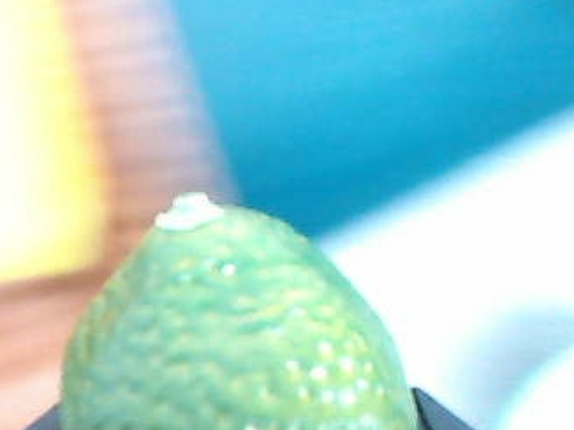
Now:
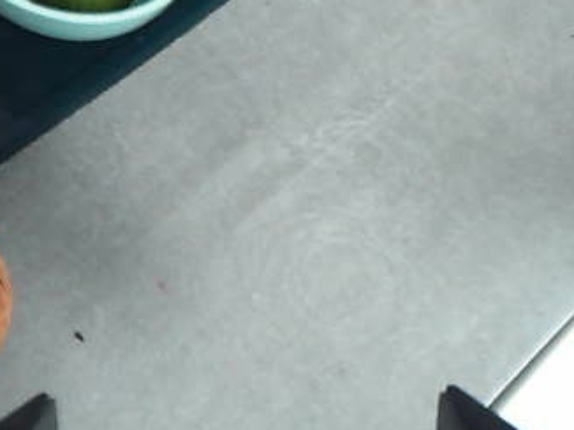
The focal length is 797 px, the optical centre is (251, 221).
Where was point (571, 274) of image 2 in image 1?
out of view
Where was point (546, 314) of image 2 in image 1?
out of view
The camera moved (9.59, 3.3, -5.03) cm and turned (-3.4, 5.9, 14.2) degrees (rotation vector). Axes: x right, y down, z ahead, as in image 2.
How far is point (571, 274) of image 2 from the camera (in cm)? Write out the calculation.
In image 1: out of view, so can't triangulate
Depth by eye ≈ 42.2 cm
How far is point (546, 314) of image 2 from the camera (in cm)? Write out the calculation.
In image 1: out of view, so can't triangulate
Depth by eye ≈ 41.3 cm
